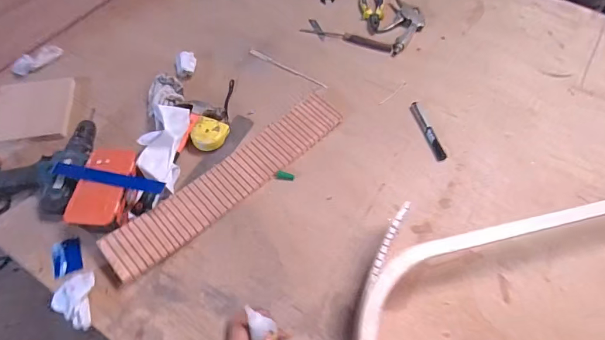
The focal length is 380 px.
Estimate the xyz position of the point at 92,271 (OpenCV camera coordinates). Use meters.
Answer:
(-0.338, 0.165, 0.606)

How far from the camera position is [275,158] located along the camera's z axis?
29.00 inches

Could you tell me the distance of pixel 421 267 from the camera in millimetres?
623

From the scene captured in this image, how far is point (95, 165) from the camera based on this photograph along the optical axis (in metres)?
0.66

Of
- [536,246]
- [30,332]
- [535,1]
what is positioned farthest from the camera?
[30,332]

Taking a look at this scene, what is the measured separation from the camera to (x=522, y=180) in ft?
2.34

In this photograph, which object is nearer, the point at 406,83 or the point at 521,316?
the point at 521,316

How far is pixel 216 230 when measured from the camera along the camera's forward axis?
66.4cm

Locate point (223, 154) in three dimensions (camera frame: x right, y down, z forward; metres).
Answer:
(-0.155, -0.030, 0.737)

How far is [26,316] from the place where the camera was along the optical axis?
4.303ft

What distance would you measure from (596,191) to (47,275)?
0.99 meters

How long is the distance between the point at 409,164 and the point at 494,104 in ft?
0.72

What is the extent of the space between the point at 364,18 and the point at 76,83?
0.69m

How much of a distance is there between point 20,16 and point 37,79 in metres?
0.17

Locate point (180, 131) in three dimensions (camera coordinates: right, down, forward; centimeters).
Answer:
(-23.4, -7.5, 72.0)

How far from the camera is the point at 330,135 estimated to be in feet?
2.50

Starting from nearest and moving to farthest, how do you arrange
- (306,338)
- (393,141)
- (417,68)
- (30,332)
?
(306,338) → (393,141) → (417,68) → (30,332)

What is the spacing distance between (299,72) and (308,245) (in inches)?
15.66

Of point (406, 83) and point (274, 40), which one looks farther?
point (274, 40)

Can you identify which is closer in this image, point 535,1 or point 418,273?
point 418,273

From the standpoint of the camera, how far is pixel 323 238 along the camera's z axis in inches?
25.79

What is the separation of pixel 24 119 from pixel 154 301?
49.6 centimetres

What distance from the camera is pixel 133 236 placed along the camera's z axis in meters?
0.64
